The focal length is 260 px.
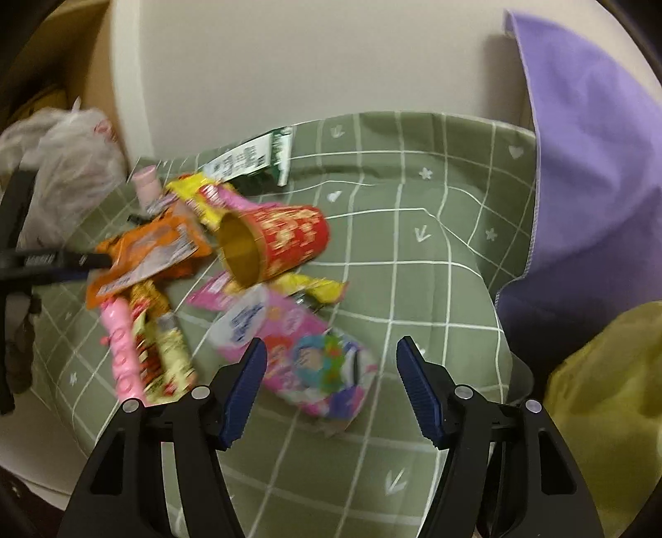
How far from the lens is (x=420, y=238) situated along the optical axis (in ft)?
0.618

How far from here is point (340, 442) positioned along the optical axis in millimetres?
128

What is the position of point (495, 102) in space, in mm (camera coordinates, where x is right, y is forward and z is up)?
(176, 181, 188)

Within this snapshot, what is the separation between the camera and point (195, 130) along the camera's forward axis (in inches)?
12.52

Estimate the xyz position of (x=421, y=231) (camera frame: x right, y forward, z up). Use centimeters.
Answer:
(7.2, 19.1, 3.7)

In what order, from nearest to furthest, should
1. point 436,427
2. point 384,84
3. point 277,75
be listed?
point 436,427 → point 384,84 → point 277,75

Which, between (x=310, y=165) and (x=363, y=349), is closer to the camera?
(x=363, y=349)

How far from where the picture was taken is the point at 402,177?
23.3cm

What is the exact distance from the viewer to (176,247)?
0.217m

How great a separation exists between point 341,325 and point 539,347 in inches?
7.71

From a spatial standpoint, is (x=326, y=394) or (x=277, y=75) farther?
(x=277, y=75)

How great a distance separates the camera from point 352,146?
9.24 inches

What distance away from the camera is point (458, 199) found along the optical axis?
0.695 ft

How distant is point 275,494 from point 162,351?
13.3cm

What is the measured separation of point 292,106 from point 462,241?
0.817ft

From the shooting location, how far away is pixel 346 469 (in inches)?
4.51

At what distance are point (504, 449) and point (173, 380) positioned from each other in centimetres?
19.4

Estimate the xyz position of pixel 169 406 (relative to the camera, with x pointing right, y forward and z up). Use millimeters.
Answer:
(-53, 64, -42)

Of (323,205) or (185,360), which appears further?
(323,205)

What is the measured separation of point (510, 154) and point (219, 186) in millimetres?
293

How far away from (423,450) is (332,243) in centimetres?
17.9

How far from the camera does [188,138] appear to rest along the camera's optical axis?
0.330 metres

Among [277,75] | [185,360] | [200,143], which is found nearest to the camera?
[185,360]
